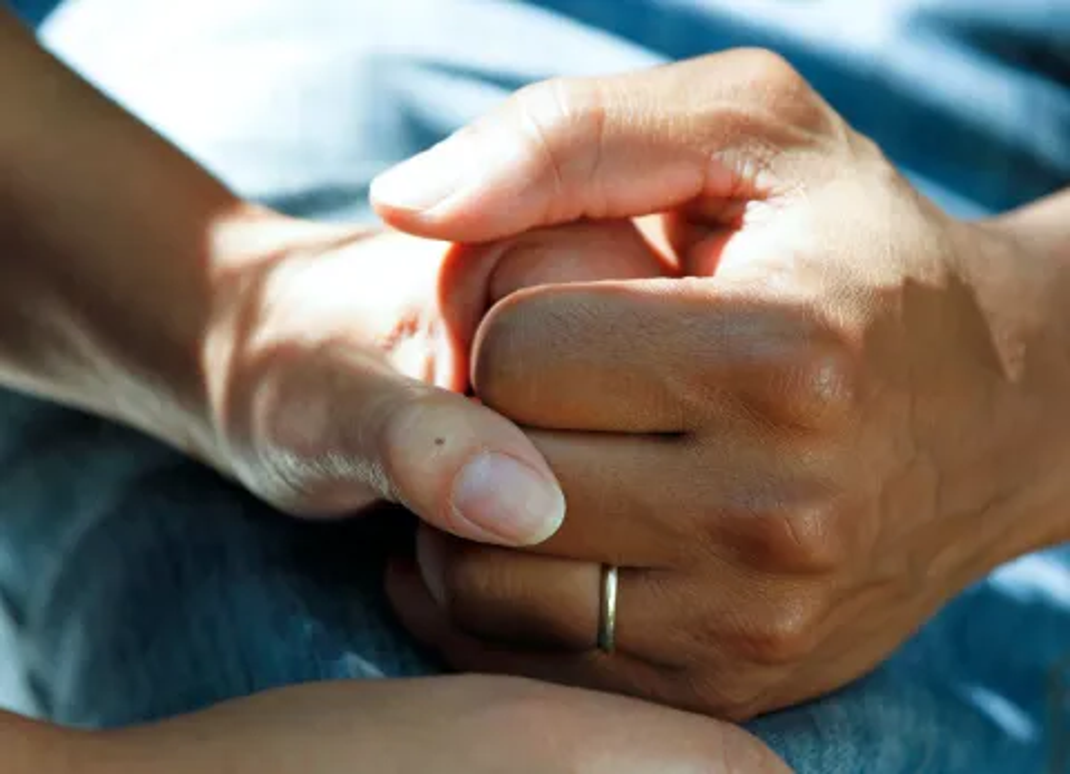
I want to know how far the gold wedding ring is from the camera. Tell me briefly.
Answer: From where the picture was taken, the gold wedding ring is about 388 millimetres away.
